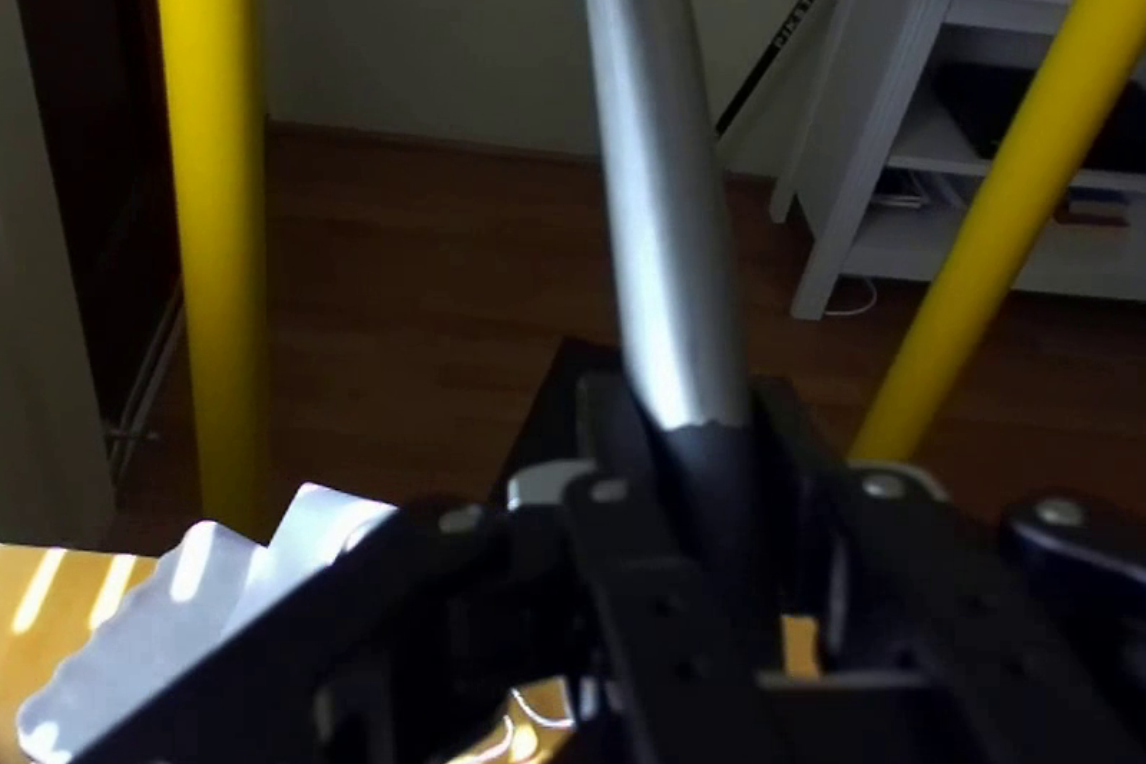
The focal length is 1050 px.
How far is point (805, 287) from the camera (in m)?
1.778
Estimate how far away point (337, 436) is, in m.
1.530
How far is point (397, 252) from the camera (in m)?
1.875
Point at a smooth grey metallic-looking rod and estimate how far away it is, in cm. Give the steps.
Pixel: (663, 184)
Edges: (600, 134), (711, 121)
Size in pixels = √((711 - 600)² + (134 - 121)²) = 112 px
Actual size ≈ 1.7 cm
Depth = focal length · actual size / size in pixels = 1050 · 1.7 / 112 = 15.9 cm
